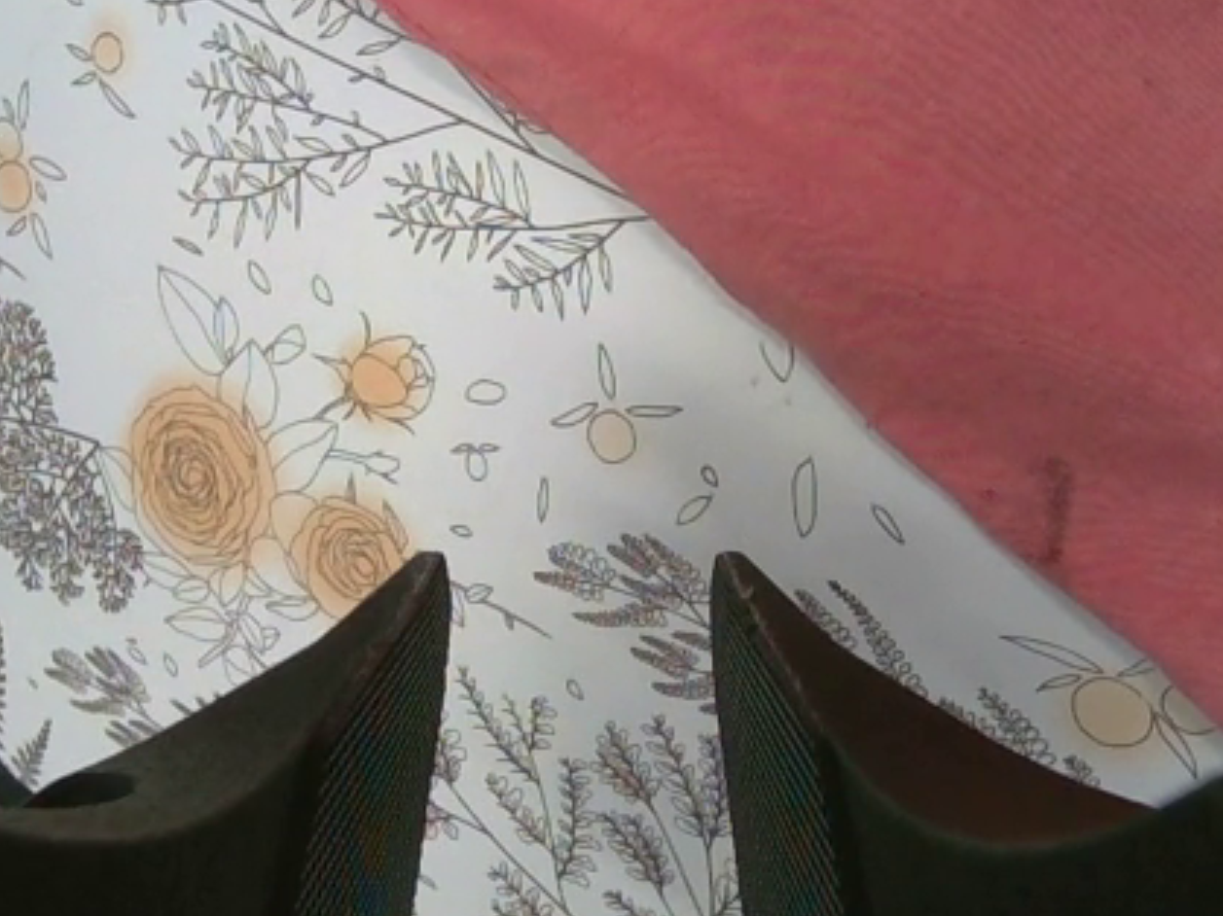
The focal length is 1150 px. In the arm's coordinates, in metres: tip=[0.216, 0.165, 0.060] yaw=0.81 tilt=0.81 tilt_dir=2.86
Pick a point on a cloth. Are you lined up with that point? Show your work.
Cloth: pixel (1058, 59)
Spot straight below the gripper: (707, 498)
Error right in the picture ≈ 0.051 m
Error up in the picture ≈ 0.067 m
Picture right, in the arm's axes = (cos(yaw), sin(yaw)) = (cos(0.81), sin(0.81)) = (0.689, 0.724)
Picture up, in the arm's axes = (-sin(yaw), cos(yaw)) = (-0.724, 0.689)
Move = error right × picture right + error up × picture up = 0.051 × (0.689, 0.724) + 0.067 × (-0.724, 0.689) = (-0.013, 0.083) m
Goal = tip + move = (0.216, 0.165) + (-0.013, 0.083) = (0.203, 0.248) m
Distance to move = √((-0.013)² + 0.083²) = 0.084 m
Lined up (within 0.02 m)? 0.084 ≥ 0.02, so no
